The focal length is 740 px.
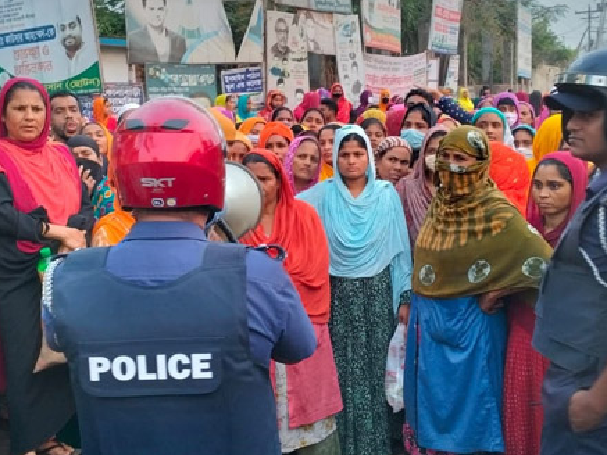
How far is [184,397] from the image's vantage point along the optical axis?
1.49m

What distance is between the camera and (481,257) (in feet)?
9.75

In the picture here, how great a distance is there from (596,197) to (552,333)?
0.40m

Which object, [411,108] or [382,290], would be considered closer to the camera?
[382,290]

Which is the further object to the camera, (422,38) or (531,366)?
(422,38)

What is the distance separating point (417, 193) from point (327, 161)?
1.17 metres

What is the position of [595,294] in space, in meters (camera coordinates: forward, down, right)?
(1.93, 0.17, 0.75)

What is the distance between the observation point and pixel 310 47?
1216cm

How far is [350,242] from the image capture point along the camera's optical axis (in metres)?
3.60

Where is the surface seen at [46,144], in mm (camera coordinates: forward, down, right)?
(3494, -388, -1208)

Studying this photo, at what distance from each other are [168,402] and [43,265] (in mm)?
2027

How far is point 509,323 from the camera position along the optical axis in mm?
3143

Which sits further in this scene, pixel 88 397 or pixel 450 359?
pixel 450 359

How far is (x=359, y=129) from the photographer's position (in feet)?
12.5

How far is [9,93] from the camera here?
10.8 ft

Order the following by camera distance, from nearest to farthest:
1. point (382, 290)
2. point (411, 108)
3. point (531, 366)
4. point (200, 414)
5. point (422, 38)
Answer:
point (200, 414) < point (531, 366) < point (382, 290) < point (411, 108) < point (422, 38)

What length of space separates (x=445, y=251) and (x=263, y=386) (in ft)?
5.35

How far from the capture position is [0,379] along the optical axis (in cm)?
342

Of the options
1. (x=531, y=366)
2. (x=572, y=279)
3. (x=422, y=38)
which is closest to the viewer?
(x=572, y=279)

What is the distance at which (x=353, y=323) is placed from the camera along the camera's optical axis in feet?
11.8

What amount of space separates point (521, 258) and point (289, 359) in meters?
1.55

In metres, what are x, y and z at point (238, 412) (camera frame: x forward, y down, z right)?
(1.52, 0.38, -0.13)

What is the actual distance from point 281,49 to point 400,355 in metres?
8.34
